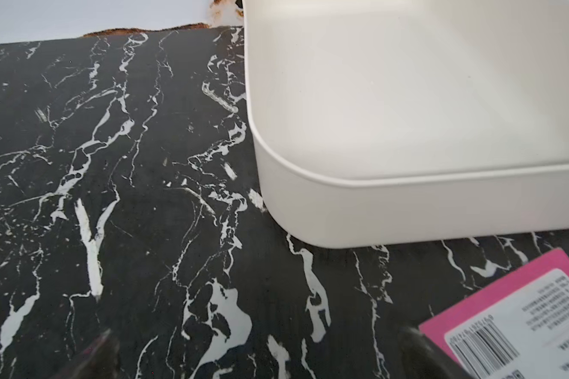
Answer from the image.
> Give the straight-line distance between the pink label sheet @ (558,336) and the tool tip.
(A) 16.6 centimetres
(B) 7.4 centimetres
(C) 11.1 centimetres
(A) 16.6 centimetres
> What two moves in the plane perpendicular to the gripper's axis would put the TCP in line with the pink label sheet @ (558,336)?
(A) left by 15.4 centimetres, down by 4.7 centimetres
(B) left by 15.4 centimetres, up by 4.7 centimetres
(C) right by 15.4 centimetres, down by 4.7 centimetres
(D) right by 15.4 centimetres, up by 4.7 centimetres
(C) right by 15.4 centimetres, down by 4.7 centimetres
